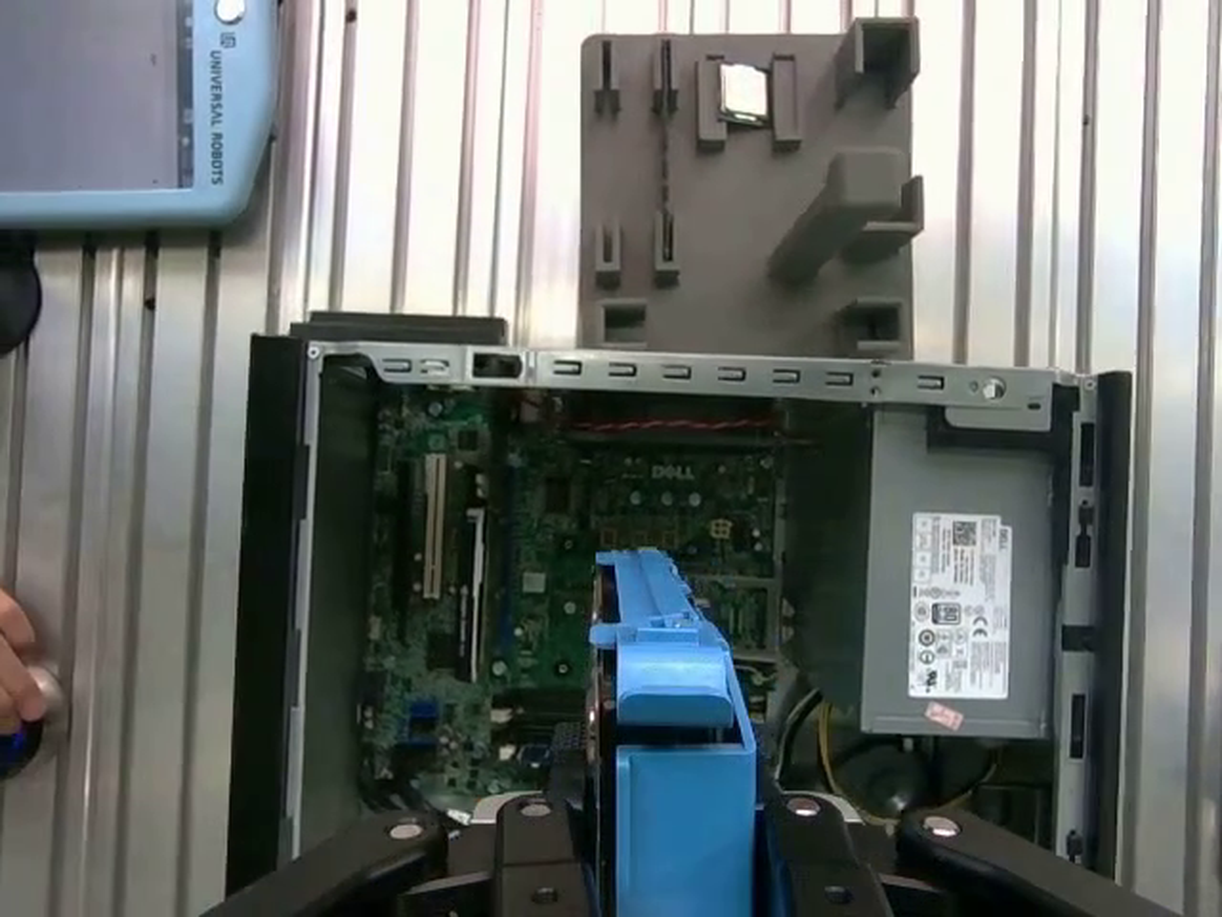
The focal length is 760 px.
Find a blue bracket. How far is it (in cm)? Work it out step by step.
Position in the image: (684, 782)
Endpoints: (621, 739), (750, 727)
Span in the image = √((750 - 621)² + (739 - 727)²) = 130 px
True span ≈ 2.1 cm
Distance from the camera = focal length · true span / span in the image = 760 · 2.1 / 130 = 12.3 cm
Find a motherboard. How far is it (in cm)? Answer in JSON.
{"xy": [499, 497], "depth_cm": 41.2}
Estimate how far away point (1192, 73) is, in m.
0.49
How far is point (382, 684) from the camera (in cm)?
45.7
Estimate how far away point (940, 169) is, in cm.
48.5
